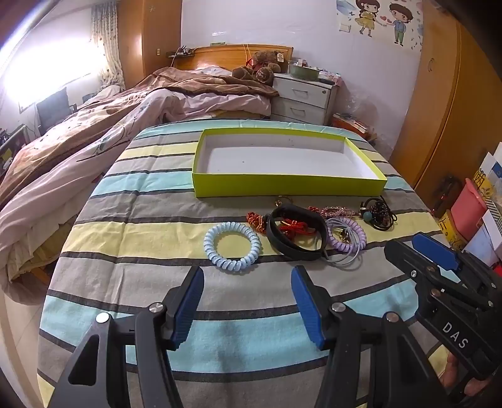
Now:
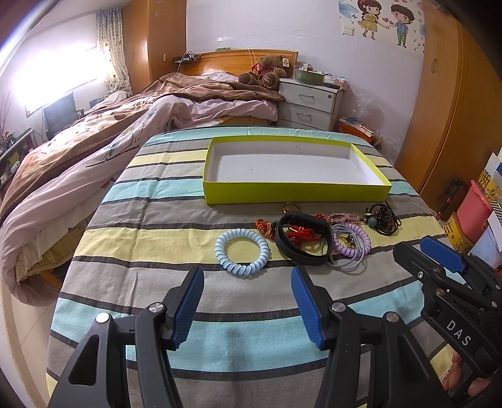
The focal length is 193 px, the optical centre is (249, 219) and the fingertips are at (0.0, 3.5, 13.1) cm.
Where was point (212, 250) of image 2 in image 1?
[201, 244]
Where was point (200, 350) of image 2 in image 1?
[188, 350]
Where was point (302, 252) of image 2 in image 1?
[296, 247]
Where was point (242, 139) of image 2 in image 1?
[234, 132]
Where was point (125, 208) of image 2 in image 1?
[113, 202]
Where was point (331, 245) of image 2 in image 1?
[326, 240]
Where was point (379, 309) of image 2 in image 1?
[376, 307]
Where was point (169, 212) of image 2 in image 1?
[158, 205]
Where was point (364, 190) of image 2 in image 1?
[359, 184]
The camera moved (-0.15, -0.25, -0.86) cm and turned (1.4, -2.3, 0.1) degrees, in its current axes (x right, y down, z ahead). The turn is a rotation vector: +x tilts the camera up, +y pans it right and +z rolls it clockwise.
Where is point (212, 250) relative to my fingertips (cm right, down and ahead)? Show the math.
Same point in image 1: (201, 244)
Lens distortion: small
Without the rotation = (201, 244) rotated by (-1.4, 2.3, -0.1) degrees = (209, 249)
Shift in x = 209 - 212 = -3 px, too small to triangulate
Depth ≈ 19.3 cm
Right of the camera = (x - centre x) · depth / focal length = (212 - 249) · 19.3 / 193 = -3.7 cm
Down from the camera = (y - centre y) · depth / focal length = (250 - 219) · 19.3 / 193 = 3.1 cm
Offset = (right, down, depth) - fingertips = (-3.7, 3.1, 19.3) - (0.0, 3.5, 13.1) = (-3.7, -0.4, 6.2) cm
Would the fingertips close on that exact spot? no
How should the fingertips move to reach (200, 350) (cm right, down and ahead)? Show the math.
Same point in image 1: (188, 350)
Lens distortion: too large to triangulate
Depth ≈ 12.4 cm
Right of the camera ≈ -3.9 cm
Down from the camera ≈ 10.4 cm
Offset = (right, down, depth) - fingertips = (-3.9, 10.4, 12.4) - (0.0, 3.5, 13.1) = (-3.9, 6.9, -0.7) cm
Would the fingertips close on that exact spot? no
